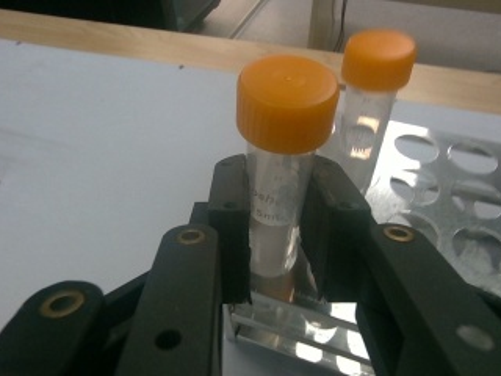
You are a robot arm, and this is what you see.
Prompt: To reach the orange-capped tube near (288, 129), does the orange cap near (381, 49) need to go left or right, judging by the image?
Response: left

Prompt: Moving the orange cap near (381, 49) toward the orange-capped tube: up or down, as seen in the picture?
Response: down

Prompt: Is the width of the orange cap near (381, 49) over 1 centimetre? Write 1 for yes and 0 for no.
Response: 1

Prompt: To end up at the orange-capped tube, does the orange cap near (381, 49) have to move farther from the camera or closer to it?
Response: closer

